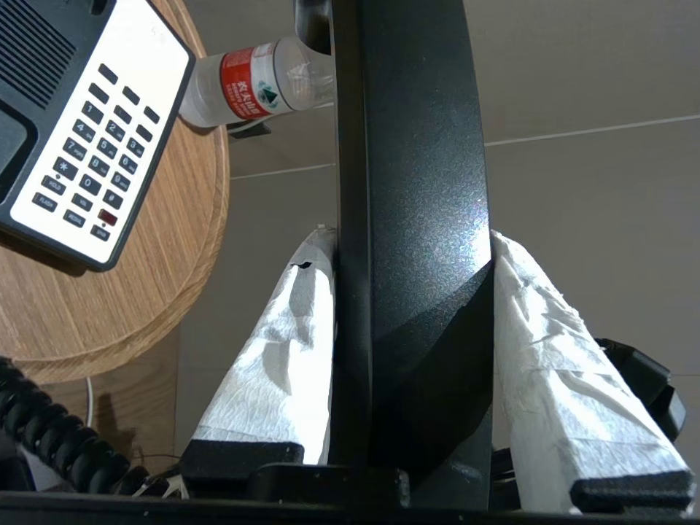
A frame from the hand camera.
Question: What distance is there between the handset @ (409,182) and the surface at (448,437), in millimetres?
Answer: 53 mm

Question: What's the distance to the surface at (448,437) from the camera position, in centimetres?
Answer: 9.5 cm

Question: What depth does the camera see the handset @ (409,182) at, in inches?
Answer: 3.9 in

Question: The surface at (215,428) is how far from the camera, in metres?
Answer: 0.066 m

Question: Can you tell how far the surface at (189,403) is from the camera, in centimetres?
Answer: 129.6 cm

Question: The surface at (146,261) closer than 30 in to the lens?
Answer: yes

